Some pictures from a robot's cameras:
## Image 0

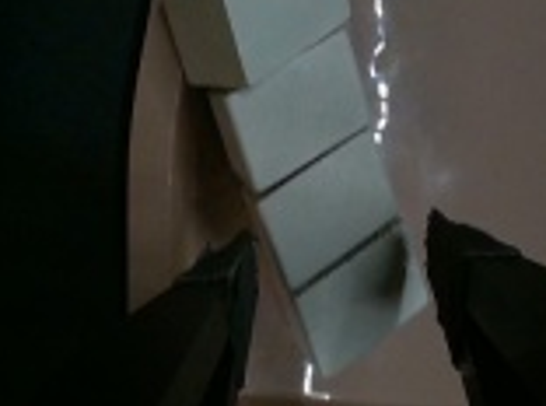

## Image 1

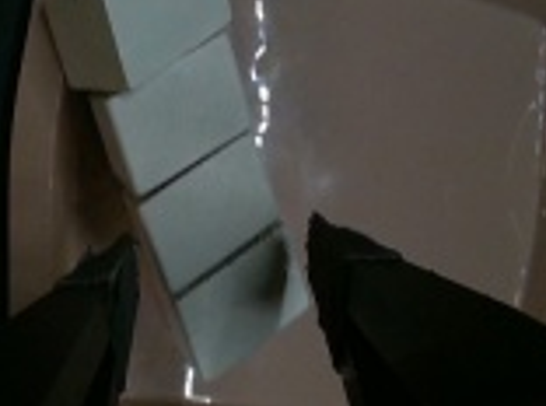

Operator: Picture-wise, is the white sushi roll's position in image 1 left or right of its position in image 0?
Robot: Left
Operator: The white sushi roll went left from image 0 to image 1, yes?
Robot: Yes
